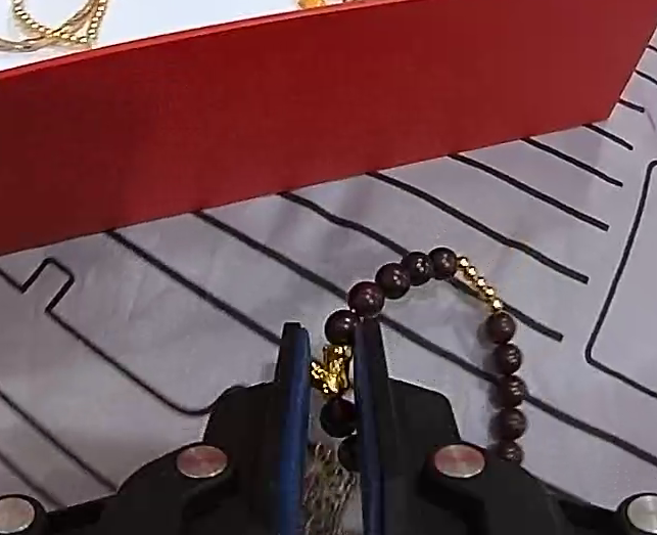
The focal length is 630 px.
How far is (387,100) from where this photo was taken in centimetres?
14.7

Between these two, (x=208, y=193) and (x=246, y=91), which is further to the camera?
(x=208, y=193)

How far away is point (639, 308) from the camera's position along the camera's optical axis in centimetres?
16.1

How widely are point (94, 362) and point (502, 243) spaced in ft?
0.367

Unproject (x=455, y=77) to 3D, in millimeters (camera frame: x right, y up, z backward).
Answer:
(31, 46, -147)

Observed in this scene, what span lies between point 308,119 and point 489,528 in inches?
4.09

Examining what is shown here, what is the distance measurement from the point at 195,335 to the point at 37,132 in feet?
0.205

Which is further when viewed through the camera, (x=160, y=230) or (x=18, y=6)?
(x=18, y=6)

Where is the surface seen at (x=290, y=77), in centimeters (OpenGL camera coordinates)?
(-0.8, 4.0, -13.0)

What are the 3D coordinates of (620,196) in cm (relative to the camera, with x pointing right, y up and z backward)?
(8.9, 1.9, -17.6)

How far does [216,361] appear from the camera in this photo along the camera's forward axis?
152 mm

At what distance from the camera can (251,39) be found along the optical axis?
116 millimetres

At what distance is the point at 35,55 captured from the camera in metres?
0.193

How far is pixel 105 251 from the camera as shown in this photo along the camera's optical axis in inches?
6.40

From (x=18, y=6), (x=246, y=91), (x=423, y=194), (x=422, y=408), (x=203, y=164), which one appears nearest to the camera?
(x=422, y=408)

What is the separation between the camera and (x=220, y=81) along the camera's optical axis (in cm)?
12.5

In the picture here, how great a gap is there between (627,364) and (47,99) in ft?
0.508

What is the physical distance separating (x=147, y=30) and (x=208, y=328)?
0.364 feet

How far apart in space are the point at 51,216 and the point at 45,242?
0.014m

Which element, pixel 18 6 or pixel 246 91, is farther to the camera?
pixel 18 6

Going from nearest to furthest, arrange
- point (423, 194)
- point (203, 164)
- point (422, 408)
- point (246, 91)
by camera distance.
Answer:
point (422, 408)
point (246, 91)
point (203, 164)
point (423, 194)

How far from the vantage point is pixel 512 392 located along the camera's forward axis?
0.489 feet

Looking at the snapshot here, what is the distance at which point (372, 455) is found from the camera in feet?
0.285
